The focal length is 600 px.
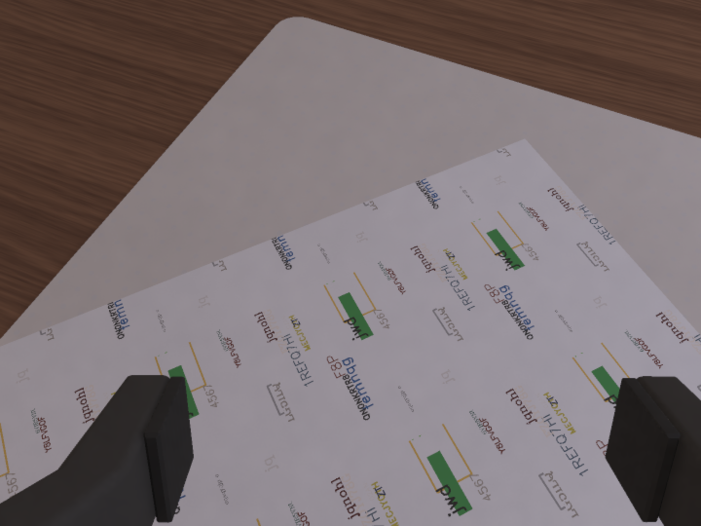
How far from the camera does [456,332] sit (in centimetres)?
26.1

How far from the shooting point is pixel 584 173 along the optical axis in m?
0.309

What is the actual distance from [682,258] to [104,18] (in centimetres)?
36.2

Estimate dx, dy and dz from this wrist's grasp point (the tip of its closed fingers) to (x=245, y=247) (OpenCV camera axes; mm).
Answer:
(-58, -33, 184)

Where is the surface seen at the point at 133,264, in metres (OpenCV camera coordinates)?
(-0.101, 0.001, 0.281)

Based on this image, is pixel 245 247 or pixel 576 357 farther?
pixel 245 247

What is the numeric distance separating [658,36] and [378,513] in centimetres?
32.9

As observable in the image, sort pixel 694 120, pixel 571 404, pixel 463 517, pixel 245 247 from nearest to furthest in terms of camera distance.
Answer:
pixel 463 517 → pixel 571 404 → pixel 245 247 → pixel 694 120

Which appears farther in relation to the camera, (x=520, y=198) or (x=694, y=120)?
(x=694, y=120)

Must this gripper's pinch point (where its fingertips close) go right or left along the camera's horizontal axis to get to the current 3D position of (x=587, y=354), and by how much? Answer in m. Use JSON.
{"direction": "right", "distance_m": 0.092}

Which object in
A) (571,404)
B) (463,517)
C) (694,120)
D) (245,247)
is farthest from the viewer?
(694,120)

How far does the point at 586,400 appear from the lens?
24.4 centimetres

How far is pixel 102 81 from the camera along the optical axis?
0.351m

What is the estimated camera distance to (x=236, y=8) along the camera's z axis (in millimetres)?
388

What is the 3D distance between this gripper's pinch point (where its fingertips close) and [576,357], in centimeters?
17.7

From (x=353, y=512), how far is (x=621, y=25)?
0.332 metres

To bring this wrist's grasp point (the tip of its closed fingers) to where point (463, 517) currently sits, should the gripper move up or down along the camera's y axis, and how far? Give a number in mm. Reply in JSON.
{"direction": "down", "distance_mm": 67}

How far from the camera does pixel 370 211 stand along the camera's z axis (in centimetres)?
29.7

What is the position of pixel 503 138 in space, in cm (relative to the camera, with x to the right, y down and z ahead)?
(8.3, -6.7, 32.3)

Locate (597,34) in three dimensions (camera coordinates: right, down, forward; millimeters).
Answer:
(153, -141, 372)

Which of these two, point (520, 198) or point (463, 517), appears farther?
point (520, 198)

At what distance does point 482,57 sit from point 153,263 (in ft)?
0.740

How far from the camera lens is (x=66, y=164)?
0.316m

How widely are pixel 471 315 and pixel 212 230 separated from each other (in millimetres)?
129

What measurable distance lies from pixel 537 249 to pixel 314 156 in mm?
123

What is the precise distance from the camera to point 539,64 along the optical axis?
35.7 centimetres

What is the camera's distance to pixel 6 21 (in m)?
0.381
